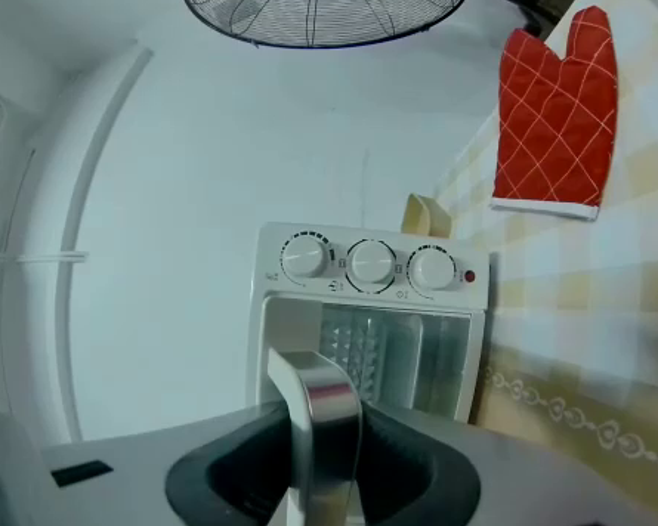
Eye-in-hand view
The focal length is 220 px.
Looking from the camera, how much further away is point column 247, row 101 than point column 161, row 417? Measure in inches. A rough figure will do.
The extra depth of point column 247, row 101 over point column 161, row 417 is 6 inches.
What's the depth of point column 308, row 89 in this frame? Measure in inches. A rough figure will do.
Point column 308, row 89 sits 27 inches from the camera.
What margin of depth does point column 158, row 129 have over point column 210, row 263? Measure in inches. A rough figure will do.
Relative to point column 210, row 263, point column 158, row 129 is further back by 4 inches.
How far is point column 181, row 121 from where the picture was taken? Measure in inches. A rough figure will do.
In this image, the depth of point column 181, row 121 is roughly 28 inches.
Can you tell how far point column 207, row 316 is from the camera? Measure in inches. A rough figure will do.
Point column 207, row 316 is at a depth of 23 inches.
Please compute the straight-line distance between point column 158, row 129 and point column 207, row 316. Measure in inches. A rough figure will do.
The distance of point column 158, row 129 from point column 207, row 316 is about 31 inches.
